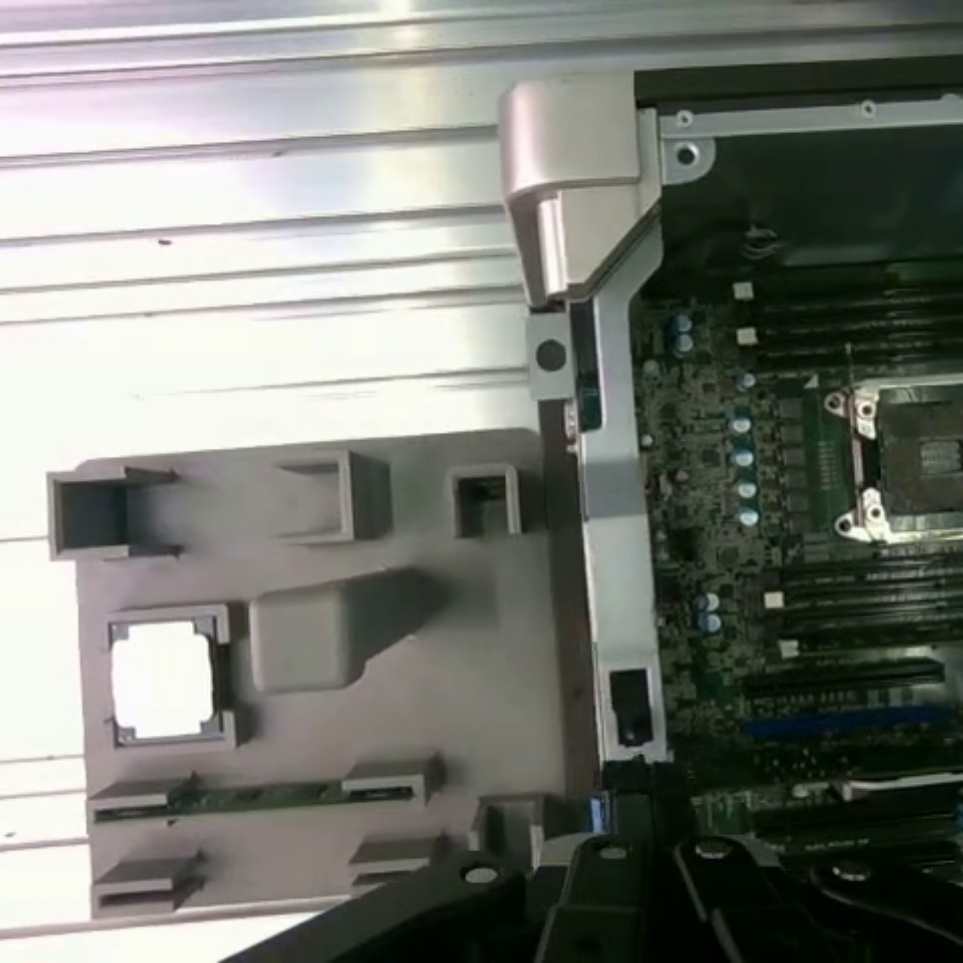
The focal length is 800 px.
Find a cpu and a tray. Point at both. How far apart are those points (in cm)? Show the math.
Cpu: at (167, 677), depth ~ 34.8 cm
Tray: at (464, 673), depth ~ 36.6 cm
Offset across the image ~ 12.9 cm
Depth offset = 36.6 - 34.8 = 1.8 cm
Distance = sqrt(offset across the image**2 + depth offset**2) = sqrt(12.9**2 + 1.8**2) = 13.0 cm
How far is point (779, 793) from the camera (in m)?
0.292
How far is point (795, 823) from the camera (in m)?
0.353
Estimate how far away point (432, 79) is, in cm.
38.3
